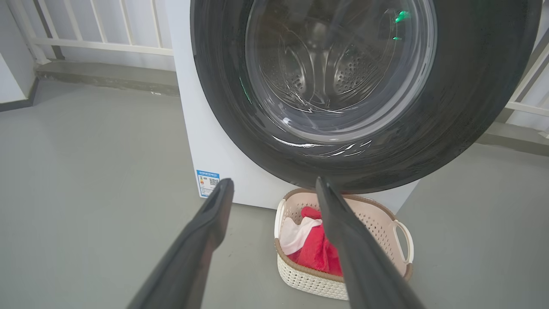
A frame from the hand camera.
Between the spot at pixel (x=73, y=129) and the clothes at pixel (x=313, y=253), what's closest to the camera?
[a] the clothes at pixel (x=313, y=253) [b] the spot at pixel (x=73, y=129)
a

Is the door at pixel (x=472, y=107) in excess of 30 inches from the lens?
[a] Yes [b] No
b

What depth does the camera see the spot at pixel (x=49, y=288) at?
[a] 16.4 inches [b] 8.3 inches [c] 4.2 inches [d] 2.1 inches
a

